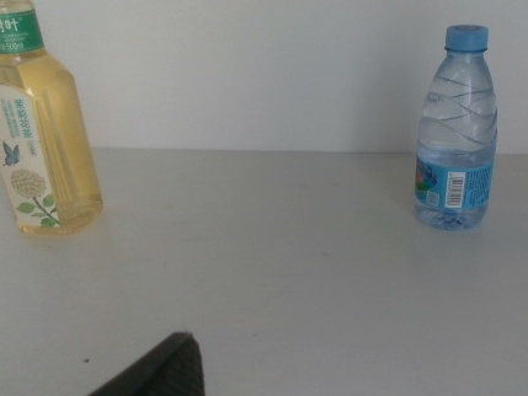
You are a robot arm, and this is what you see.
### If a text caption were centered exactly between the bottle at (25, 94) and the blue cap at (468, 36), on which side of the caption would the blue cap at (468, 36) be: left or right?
right

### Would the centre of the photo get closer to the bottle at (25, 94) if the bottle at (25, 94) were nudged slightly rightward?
yes

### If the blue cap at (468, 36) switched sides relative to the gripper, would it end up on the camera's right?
no

